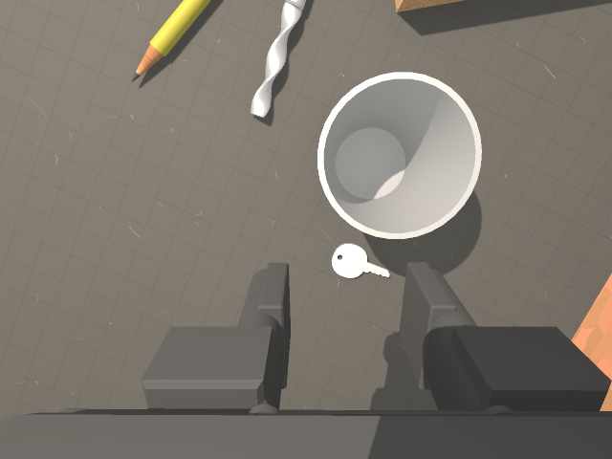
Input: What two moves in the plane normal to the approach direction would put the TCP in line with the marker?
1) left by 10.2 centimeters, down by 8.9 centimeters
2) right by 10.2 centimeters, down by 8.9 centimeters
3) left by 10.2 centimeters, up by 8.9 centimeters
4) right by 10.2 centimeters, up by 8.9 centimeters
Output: 3) left by 10.2 centimeters, up by 8.9 centimeters
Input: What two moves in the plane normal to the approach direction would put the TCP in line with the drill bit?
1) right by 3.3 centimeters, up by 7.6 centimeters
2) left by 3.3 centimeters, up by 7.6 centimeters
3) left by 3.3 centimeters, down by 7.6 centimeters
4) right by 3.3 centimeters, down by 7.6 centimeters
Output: 2) left by 3.3 centimeters, up by 7.6 centimeters
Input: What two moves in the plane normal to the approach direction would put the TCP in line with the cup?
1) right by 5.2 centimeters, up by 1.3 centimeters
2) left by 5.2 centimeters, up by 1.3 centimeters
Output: 1) right by 5.2 centimeters, up by 1.3 centimeters
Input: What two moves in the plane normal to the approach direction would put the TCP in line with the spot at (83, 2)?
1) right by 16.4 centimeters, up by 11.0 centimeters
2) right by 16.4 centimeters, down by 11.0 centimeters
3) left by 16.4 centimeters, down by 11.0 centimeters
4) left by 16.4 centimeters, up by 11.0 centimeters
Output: 4) left by 16.4 centimeters, up by 11.0 centimeters
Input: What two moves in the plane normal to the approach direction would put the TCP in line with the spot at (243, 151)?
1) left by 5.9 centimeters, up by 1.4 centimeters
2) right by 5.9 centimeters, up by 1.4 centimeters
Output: 1) left by 5.9 centimeters, up by 1.4 centimeters
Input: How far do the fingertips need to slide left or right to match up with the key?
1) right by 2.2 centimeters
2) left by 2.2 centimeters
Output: 1) right by 2.2 centimeters
